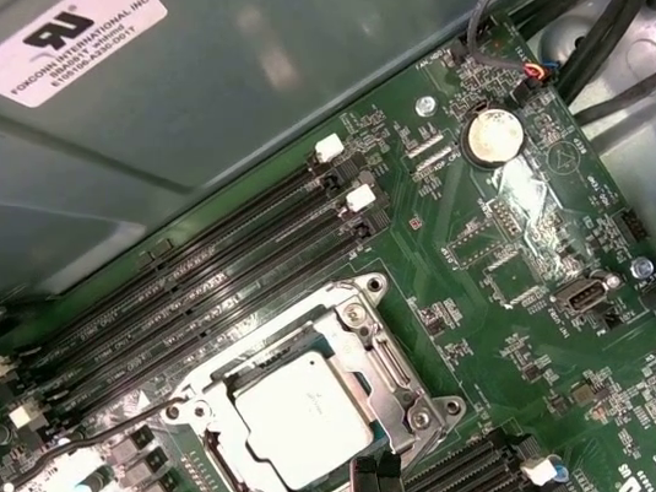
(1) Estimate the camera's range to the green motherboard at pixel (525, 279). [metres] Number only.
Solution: 0.181
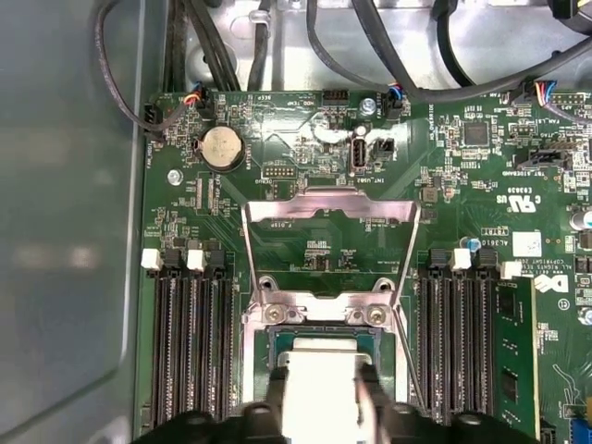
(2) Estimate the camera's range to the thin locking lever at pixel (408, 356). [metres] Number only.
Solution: 0.163
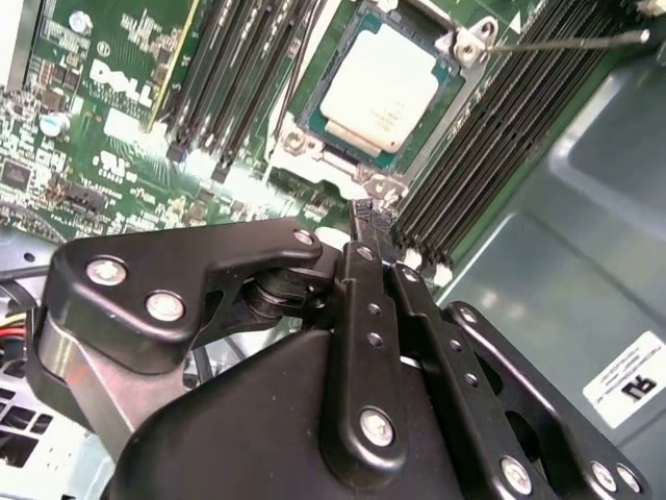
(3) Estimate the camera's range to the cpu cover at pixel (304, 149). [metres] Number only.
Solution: 0.192
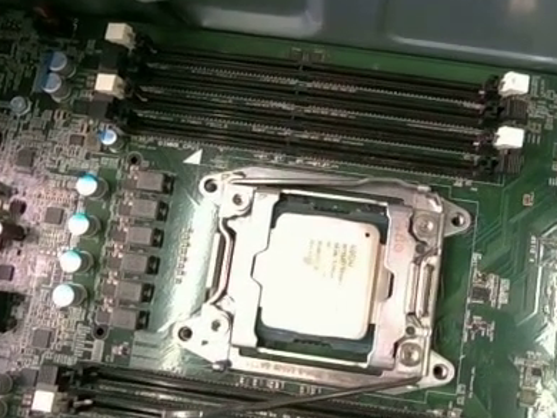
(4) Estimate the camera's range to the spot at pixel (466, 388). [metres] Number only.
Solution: 0.197
